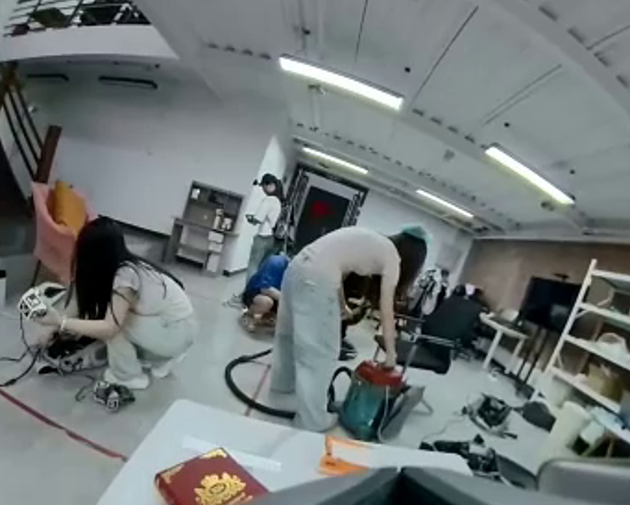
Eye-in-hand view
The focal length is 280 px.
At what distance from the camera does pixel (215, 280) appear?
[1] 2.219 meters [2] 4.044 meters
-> [2]
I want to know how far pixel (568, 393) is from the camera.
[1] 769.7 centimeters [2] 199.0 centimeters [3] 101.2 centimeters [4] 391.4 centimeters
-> [2]
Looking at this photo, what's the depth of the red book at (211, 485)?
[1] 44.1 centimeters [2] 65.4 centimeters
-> [1]
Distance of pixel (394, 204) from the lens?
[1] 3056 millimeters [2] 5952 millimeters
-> [2]
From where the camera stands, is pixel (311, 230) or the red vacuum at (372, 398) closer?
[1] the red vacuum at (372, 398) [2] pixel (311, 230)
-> [1]
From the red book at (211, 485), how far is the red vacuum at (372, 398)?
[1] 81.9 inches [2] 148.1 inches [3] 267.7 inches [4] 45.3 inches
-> [4]
